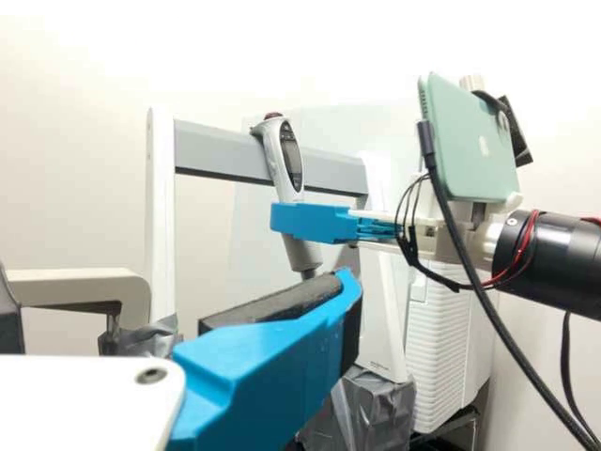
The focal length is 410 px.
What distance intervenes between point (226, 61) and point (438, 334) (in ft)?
2.455

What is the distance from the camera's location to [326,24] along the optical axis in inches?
41.14

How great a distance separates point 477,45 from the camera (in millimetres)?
804

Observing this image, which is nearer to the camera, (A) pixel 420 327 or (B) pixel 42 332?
(A) pixel 420 327

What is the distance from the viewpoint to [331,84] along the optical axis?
3.413 feet

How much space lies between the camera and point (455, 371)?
57.4 cm

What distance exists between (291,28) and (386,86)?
303 millimetres

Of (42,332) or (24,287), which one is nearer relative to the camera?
(24,287)

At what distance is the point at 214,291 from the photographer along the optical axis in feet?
3.154

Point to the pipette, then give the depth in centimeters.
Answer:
[287, 175], 43.4 centimeters

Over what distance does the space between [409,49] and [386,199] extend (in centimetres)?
50.7

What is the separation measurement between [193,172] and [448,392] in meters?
0.438

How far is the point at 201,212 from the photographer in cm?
93.5

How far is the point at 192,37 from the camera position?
898 mm

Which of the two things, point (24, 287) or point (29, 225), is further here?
point (29, 225)

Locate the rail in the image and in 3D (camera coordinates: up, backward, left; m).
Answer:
[216, 155], at (0.071, -0.414, 0.085)

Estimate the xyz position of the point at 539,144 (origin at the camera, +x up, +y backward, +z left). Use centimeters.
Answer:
(14.5, -73.2, -42.2)

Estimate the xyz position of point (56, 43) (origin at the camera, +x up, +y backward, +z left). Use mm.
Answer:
(333, -756, 444)

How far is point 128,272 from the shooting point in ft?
1.105
